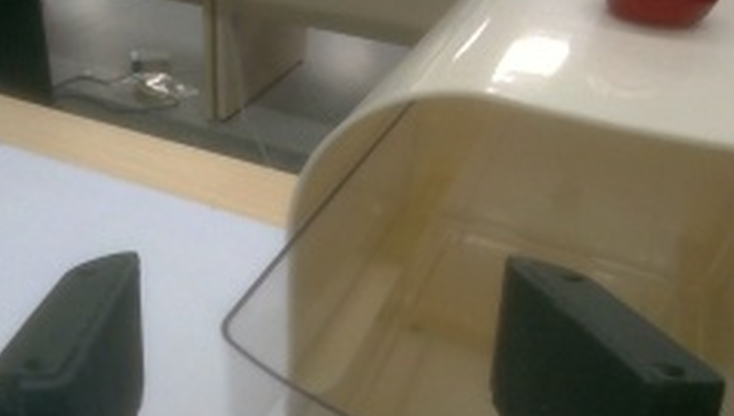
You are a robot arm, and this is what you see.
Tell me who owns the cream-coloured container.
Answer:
Can't tell from the photo
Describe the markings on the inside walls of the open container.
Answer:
Yellowish-brown patches or stains
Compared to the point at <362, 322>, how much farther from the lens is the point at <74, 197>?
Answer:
around 218 millimeters
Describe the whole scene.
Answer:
Two dark gripper fingers reach in from the bottom of the view, in front of an open, cream-coloured container with a rounded, glossy top and a clear panel with a dark edge at its opening. Part of a red object rests on top, and a white surface with a light wooden edge lies to the left. In the blurry background there is furniture, with a cable and a small shiny item on the floor.
